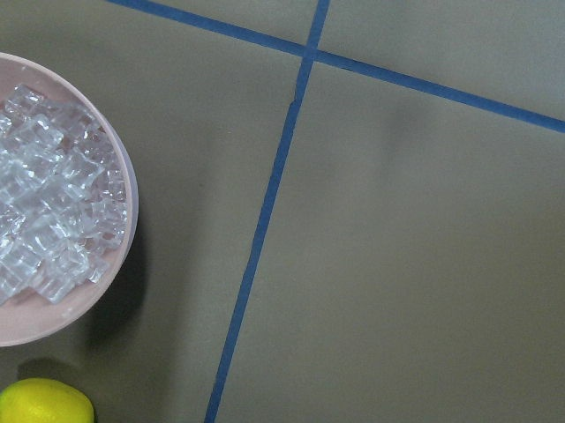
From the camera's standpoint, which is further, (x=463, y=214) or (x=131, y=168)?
(x=463, y=214)

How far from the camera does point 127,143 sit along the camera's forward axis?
366 millimetres

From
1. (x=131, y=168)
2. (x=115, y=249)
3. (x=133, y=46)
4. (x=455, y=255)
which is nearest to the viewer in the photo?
(x=131, y=168)

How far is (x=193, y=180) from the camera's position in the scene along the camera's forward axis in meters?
0.371

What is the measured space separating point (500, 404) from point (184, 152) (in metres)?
0.388

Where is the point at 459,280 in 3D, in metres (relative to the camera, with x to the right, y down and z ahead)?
(0.166, 0.067, 0.385)

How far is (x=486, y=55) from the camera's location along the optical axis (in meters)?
0.365

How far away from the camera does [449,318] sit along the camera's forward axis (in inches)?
15.30

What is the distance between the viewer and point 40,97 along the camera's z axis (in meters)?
0.315

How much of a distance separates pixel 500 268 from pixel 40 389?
0.430m

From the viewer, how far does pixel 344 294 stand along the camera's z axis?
1.261 ft

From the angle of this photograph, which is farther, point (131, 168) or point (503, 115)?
point (503, 115)

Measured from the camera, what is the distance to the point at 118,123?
1.194 feet

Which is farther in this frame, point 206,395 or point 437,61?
point 206,395

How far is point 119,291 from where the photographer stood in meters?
0.379

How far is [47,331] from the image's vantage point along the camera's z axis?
282mm

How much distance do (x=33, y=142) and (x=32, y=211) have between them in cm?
5.2

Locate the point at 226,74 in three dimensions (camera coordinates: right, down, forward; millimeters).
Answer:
(-51, -121, 362)

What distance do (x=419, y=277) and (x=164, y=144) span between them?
0.871ft

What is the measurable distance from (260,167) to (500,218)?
0.227 meters

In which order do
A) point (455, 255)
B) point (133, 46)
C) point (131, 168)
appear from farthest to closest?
1. point (455, 255)
2. point (133, 46)
3. point (131, 168)

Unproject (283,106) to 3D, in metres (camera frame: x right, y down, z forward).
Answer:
(0.000, -0.093, 0.366)

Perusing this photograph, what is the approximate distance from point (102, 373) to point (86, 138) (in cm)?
22.3
